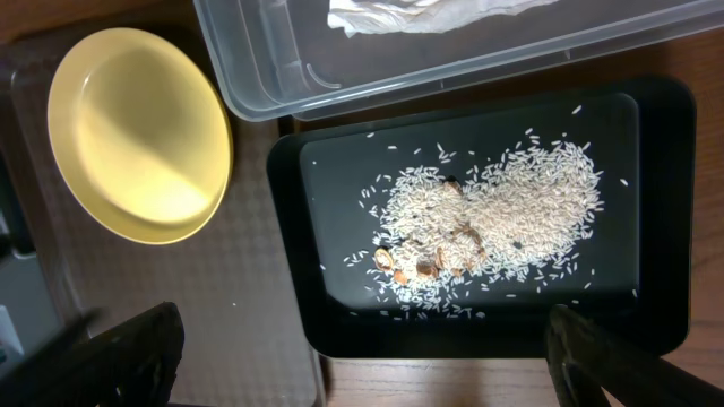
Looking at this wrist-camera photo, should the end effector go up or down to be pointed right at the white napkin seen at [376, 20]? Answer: up
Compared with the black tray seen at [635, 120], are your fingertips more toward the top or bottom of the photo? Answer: bottom
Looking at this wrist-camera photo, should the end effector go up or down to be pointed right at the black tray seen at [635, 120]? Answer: up
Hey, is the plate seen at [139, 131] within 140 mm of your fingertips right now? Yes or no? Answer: no
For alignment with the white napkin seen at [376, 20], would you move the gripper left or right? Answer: right
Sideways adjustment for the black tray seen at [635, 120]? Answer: 186 mm right
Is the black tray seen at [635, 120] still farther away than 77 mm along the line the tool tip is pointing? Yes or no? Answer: yes
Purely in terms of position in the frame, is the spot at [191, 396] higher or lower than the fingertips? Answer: lower
